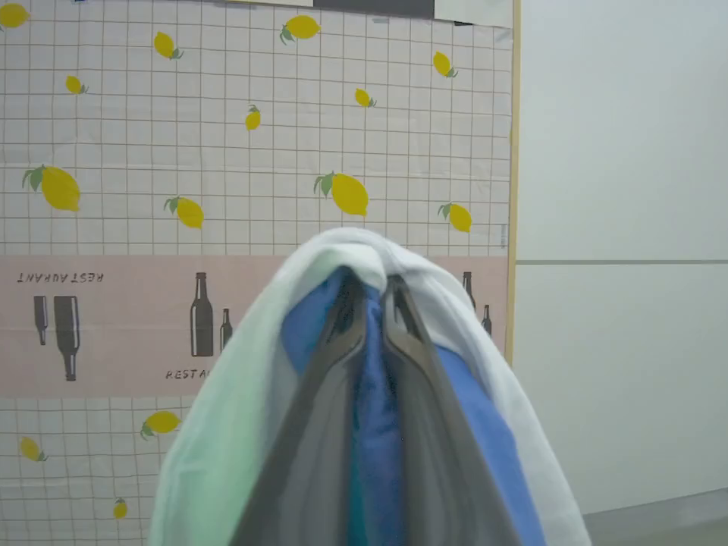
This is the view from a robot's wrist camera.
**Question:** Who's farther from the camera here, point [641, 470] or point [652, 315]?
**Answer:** point [641, 470]

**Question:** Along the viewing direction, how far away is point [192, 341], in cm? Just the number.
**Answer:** 72.0

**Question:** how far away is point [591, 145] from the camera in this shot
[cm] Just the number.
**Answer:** 88.1

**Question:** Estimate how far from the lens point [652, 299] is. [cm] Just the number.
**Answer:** 78.5

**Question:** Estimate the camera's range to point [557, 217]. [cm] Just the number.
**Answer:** 87.9

